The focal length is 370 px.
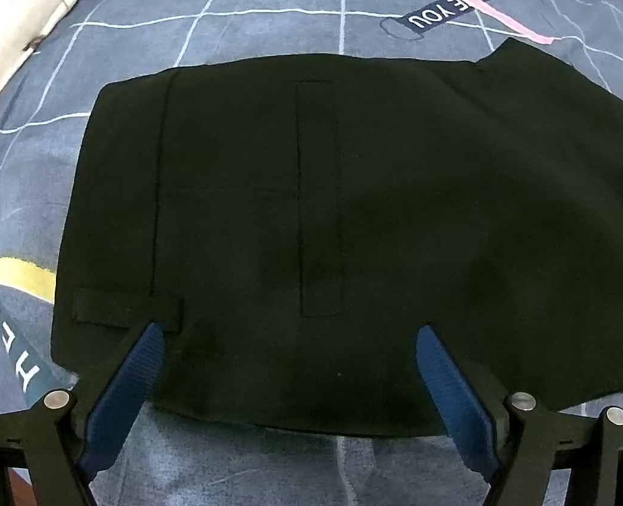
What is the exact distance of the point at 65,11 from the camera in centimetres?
29.4

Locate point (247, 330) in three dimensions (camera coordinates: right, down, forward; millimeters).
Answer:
(-25, 31, 144)

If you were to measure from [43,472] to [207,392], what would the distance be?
3.57 inches

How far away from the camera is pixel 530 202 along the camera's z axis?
0.535 feet

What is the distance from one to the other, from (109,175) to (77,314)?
0.066 meters

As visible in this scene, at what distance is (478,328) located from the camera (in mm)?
146

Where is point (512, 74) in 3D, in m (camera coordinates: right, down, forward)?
(0.138, -0.116, 0.201)

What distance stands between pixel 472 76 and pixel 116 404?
0.245m

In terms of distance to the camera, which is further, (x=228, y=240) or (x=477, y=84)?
(x=477, y=84)

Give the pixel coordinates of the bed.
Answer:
(261, 1)

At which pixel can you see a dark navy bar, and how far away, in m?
(448, 8), 0.263 m

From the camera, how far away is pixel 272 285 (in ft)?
0.490

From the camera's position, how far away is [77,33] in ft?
0.833

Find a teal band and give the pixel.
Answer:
[7, 326]

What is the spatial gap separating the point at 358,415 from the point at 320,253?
0.069m

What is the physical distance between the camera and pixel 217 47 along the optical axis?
243 millimetres

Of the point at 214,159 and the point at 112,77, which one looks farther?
the point at 112,77

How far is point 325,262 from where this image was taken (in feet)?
0.502

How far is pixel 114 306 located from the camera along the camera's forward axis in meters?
0.137

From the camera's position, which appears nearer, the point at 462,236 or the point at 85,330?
the point at 85,330
